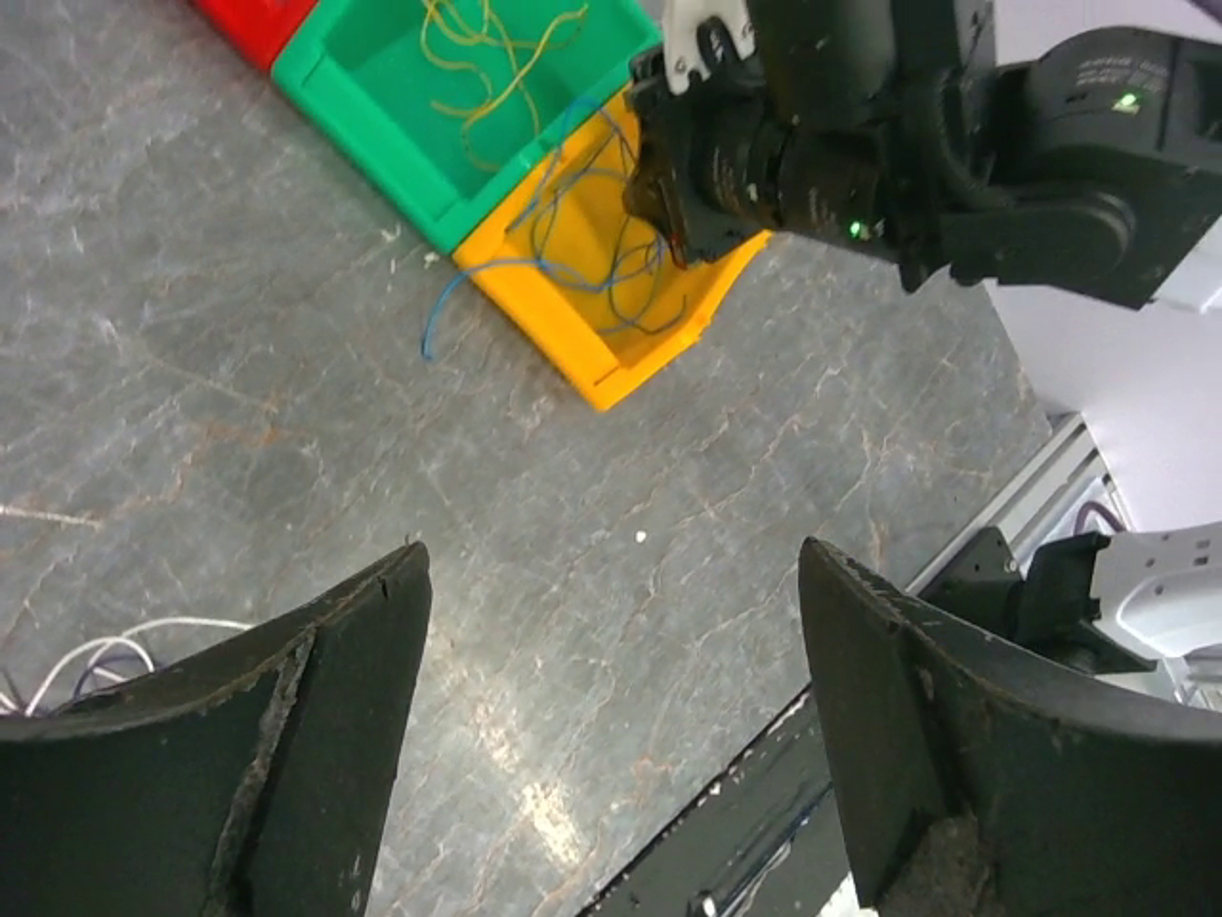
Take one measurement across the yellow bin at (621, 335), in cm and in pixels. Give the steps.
Real size ~ 12.2 cm
Edge pixels: (532, 171), (698, 338)
Apparent size = sqrt((698 - 532)**2 + (338 - 171)**2) = 235 px
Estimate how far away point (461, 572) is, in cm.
39.8
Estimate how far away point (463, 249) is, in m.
0.39
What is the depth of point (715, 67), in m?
0.32
